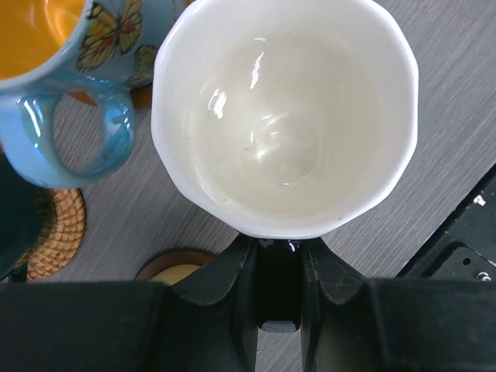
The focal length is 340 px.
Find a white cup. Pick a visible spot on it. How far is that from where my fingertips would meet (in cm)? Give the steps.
Where the fingertips would meet: at (278, 228), depth ≈ 14.9 cm
White cup: at (285, 89), depth ≈ 11.1 cm
Forward = object depth - fingertip depth = 11.1 - 14.9 = -3.8 cm
Right of the fingertips ≈ 0.3 cm
Down from the fingertips ≈ -5.1 cm
Straight-line distance = √(forward² + right² + down²) = √((-3.8)² + 0.3² + (-5.1)²) = 6.4 cm
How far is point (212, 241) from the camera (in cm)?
25.4
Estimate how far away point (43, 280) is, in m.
0.26
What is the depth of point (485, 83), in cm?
23.1
